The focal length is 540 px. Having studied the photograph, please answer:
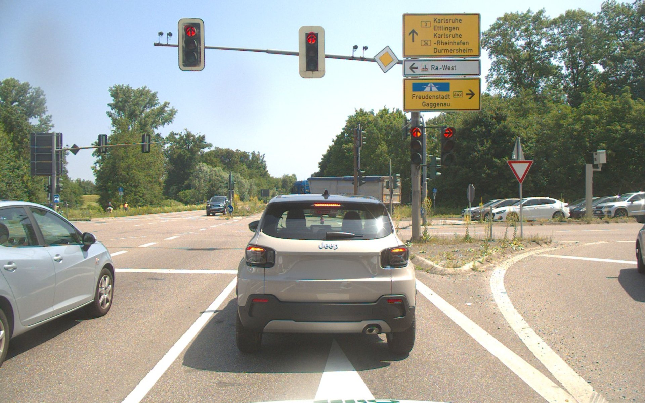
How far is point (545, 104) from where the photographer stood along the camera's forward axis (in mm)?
58296

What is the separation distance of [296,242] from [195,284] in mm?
5021

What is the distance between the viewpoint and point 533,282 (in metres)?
10.0

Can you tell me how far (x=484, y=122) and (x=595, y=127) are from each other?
34.0 feet

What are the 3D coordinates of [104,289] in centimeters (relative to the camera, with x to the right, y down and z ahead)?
(-277, 108, 672)

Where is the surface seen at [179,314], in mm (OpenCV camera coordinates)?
(-1946, 1452, 7125)

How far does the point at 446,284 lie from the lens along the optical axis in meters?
9.73

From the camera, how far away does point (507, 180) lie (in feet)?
177

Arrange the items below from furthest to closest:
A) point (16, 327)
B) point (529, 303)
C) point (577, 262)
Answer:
1. point (577, 262)
2. point (529, 303)
3. point (16, 327)

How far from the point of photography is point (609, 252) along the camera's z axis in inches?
598

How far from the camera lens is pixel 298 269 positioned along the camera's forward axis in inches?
194

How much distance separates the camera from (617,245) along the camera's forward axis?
17134 mm

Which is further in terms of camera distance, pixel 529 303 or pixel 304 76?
pixel 304 76

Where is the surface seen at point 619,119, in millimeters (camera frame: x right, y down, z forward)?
(26886, -6881, 49922)

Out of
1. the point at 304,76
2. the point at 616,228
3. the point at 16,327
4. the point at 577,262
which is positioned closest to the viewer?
the point at 16,327

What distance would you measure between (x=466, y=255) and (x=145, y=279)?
7.57m

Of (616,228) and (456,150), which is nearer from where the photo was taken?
(616,228)

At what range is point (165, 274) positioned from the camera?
1059 centimetres

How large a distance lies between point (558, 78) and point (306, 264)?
7703cm

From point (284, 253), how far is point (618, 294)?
6.64m

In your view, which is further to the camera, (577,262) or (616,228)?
(616,228)

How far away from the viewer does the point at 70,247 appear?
615 centimetres

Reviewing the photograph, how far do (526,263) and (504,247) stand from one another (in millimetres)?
2452
